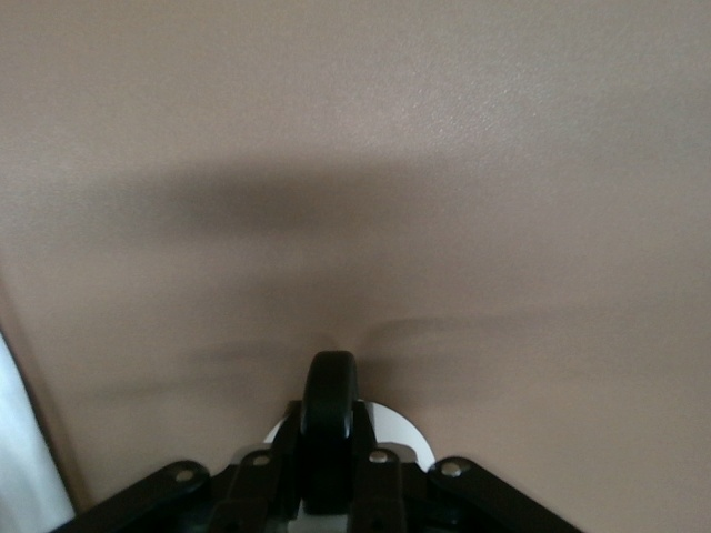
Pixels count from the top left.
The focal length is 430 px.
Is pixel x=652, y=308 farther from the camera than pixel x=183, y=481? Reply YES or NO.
YES
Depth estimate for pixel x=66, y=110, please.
173 millimetres
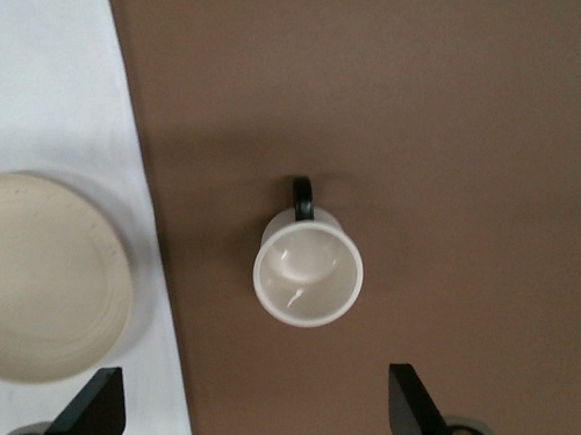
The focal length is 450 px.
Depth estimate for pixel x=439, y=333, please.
499 millimetres
